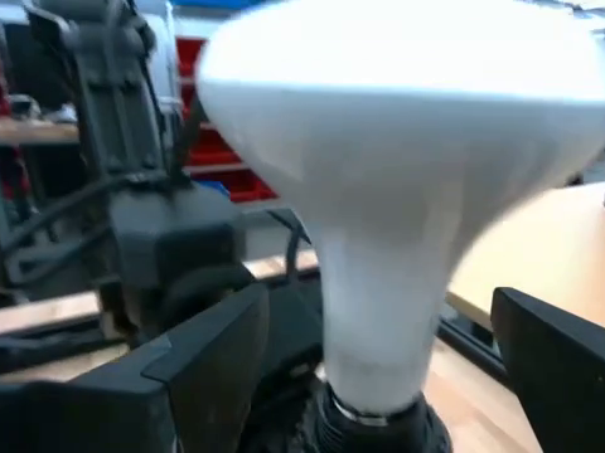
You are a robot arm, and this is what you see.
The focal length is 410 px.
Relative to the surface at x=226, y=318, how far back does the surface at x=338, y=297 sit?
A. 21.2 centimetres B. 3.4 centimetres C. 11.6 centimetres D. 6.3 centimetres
B
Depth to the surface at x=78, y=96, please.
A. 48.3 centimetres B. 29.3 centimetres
B
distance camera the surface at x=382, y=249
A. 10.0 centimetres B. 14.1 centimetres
A
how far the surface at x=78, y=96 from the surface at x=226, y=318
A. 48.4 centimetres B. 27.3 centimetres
B
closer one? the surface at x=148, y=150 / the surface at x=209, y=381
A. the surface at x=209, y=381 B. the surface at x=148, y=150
A
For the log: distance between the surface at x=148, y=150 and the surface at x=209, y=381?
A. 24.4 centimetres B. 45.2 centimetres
A
